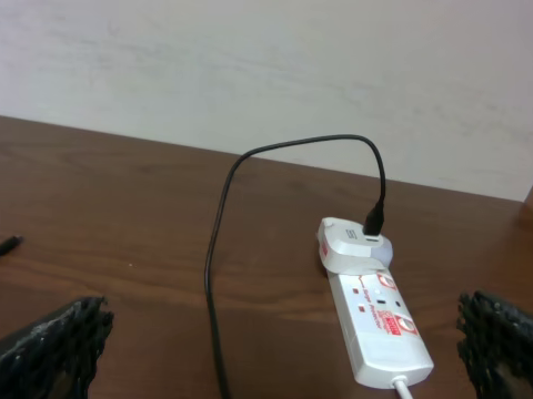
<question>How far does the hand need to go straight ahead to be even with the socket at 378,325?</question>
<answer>16.3 centimeters</answer>
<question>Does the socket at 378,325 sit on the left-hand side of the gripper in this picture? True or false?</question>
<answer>false</answer>
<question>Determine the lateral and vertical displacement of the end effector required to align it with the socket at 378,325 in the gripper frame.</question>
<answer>right by 8.7 centimeters, down by 15.6 centimeters</answer>
